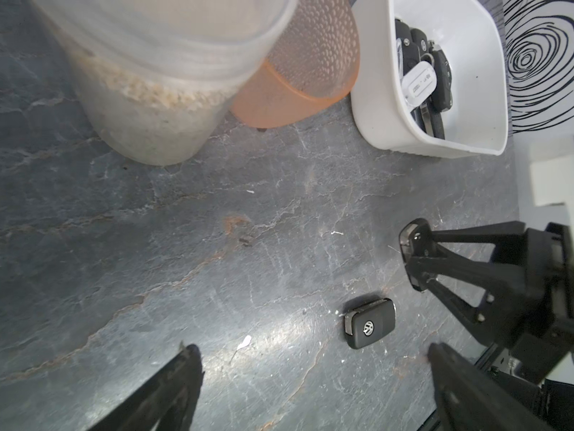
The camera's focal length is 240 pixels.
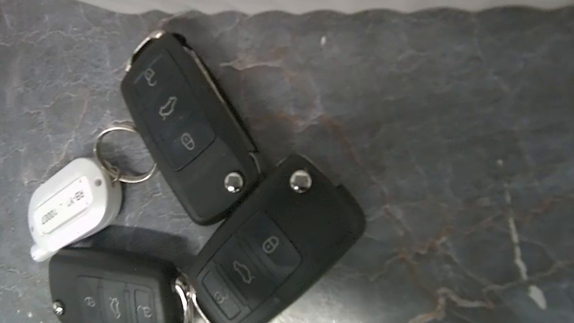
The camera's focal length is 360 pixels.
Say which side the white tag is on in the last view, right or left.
Left.
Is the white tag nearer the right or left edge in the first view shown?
Right.
